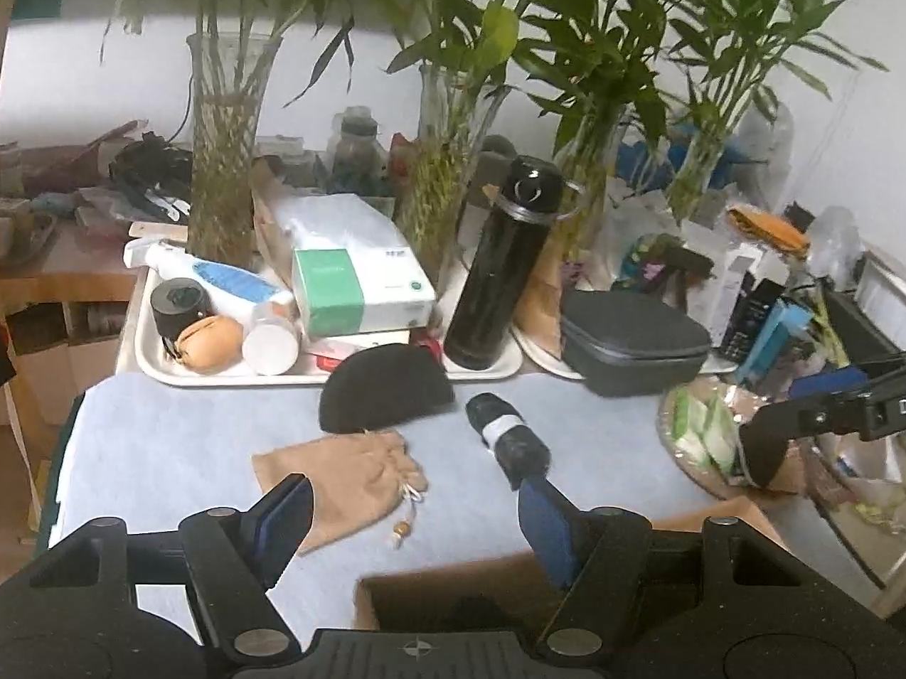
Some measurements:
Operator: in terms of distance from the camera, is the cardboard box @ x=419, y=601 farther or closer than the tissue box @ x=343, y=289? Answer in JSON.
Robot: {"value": "closer"}
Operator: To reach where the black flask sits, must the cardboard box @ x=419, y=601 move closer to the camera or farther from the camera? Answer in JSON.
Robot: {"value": "farther"}
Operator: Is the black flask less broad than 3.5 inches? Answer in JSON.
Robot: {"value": true}
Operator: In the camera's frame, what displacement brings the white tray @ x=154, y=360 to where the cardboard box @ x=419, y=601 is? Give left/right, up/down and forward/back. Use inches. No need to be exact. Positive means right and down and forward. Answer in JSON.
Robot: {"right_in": 10, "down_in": 4, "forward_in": -10}
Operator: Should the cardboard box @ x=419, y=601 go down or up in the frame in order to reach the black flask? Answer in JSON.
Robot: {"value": "up"}
